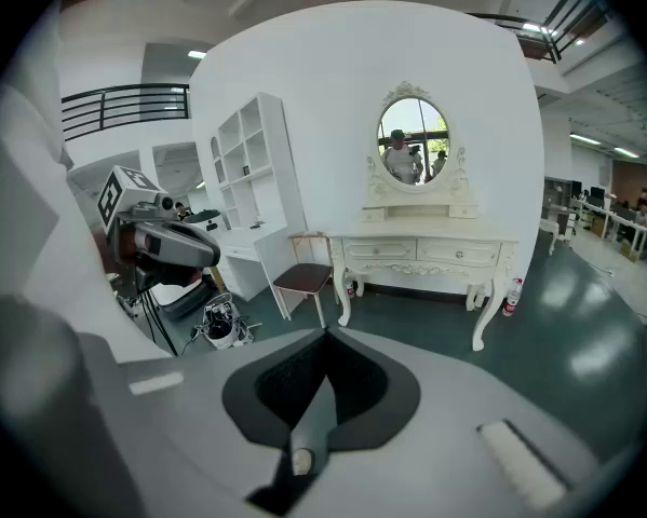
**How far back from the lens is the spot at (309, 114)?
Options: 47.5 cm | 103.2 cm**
103.2 cm

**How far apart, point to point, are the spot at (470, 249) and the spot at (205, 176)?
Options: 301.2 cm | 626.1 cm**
301.2 cm

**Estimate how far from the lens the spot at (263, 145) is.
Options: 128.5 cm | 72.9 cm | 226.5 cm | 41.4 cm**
128.5 cm

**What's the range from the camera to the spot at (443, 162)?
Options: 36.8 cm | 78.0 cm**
78.0 cm

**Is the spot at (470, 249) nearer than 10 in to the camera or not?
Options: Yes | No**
No

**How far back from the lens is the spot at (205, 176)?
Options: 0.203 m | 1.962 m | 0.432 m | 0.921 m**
1.962 m

